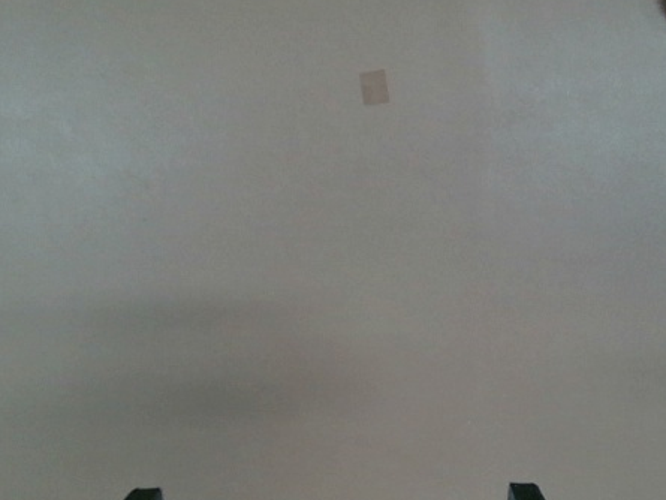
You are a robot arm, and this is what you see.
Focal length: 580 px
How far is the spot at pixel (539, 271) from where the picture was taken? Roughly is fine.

roughly 53cm

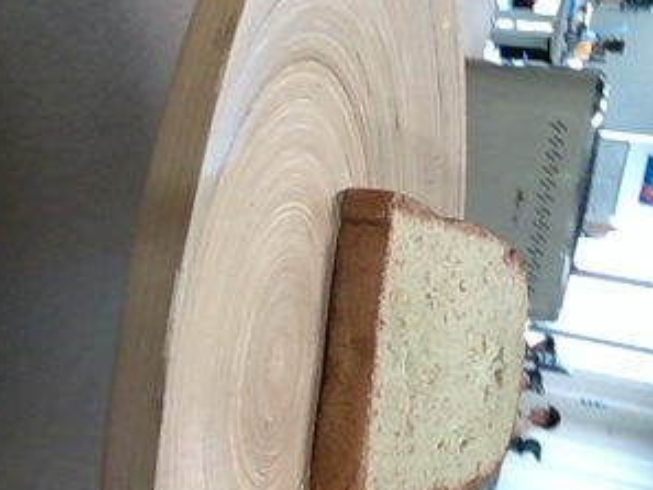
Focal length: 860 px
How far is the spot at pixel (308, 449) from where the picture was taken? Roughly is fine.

roughly 25cm

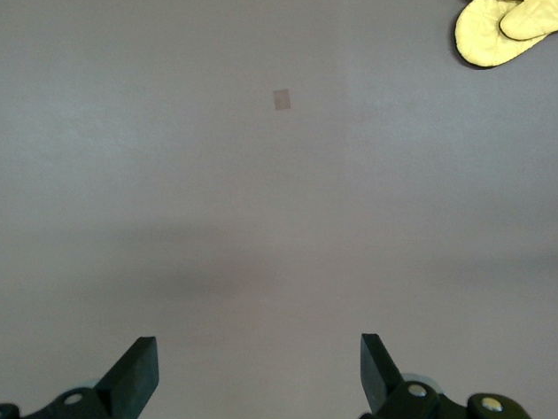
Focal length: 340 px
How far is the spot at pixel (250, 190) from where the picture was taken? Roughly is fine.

roughly 55cm

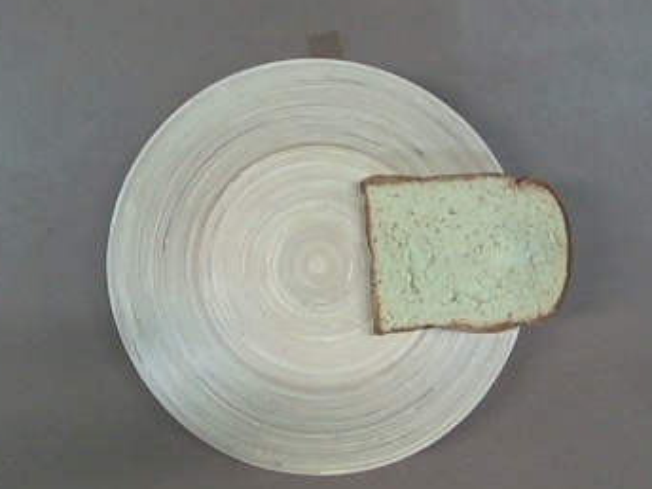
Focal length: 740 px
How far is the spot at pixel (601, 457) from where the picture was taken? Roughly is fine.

roughly 56cm

